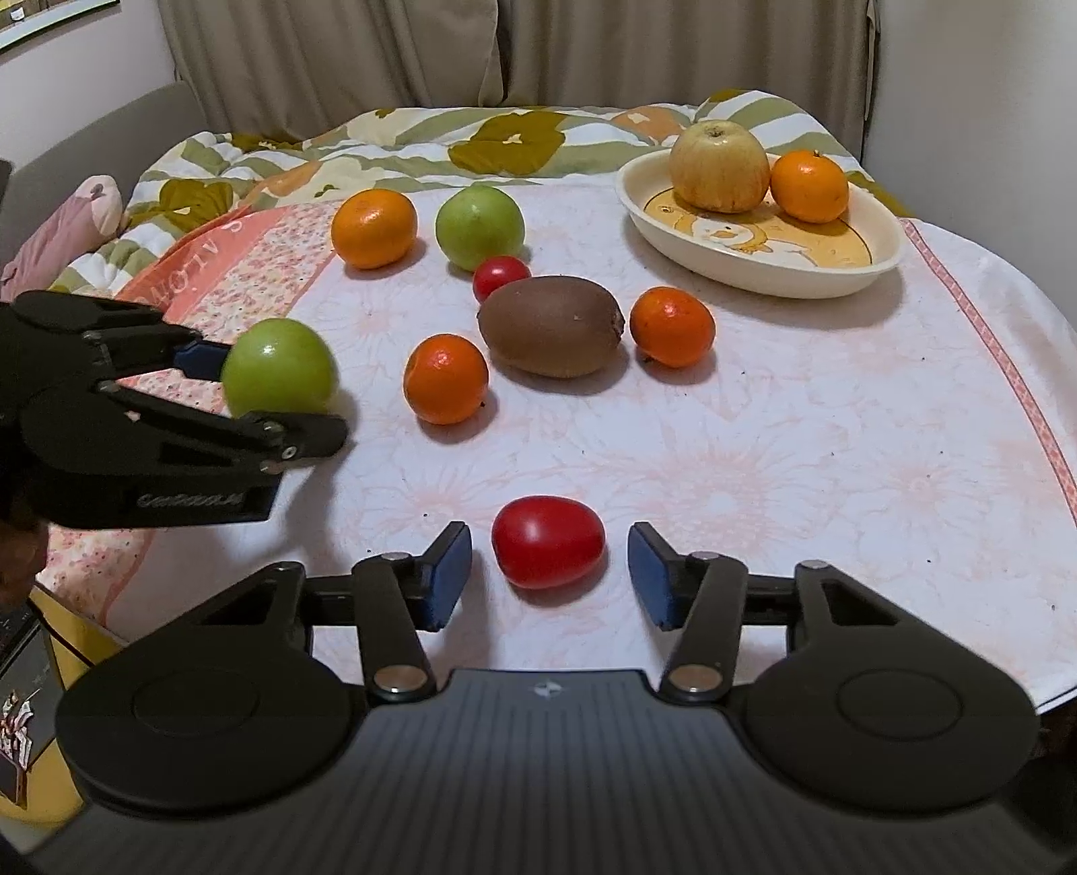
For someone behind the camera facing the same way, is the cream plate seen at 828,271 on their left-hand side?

no

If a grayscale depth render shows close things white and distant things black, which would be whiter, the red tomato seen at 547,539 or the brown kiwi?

the red tomato

